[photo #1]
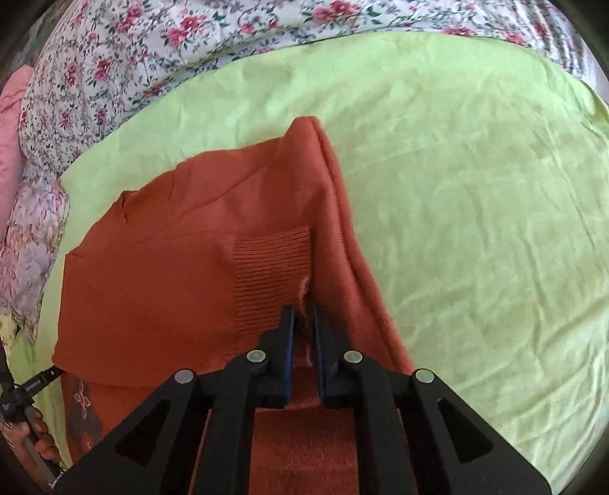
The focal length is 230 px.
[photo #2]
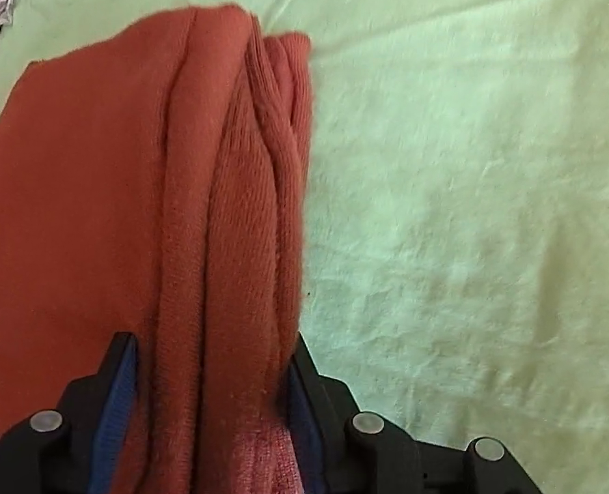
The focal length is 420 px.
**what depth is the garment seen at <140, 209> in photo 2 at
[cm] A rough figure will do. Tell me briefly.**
The camera is 12 cm from the garment seen at <140, 209> in photo 2.

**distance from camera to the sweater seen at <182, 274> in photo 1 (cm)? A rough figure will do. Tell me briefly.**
18 cm.

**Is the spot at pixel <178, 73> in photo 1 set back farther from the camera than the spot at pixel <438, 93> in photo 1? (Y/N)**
Y

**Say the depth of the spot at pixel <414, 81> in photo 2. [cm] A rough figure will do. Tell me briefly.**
Close to 16 cm.

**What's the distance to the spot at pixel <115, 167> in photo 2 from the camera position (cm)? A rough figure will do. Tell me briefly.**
Close to 13 cm.

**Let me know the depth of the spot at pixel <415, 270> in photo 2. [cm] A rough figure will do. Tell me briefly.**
Somewhere near 15 cm.

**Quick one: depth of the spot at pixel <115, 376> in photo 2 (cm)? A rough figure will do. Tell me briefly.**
I'd say 9 cm.

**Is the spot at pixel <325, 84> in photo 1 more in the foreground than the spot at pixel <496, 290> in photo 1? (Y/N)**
N

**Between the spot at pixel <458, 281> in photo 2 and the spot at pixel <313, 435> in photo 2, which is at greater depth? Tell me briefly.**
The spot at pixel <458, 281> in photo 2, it's more distant.

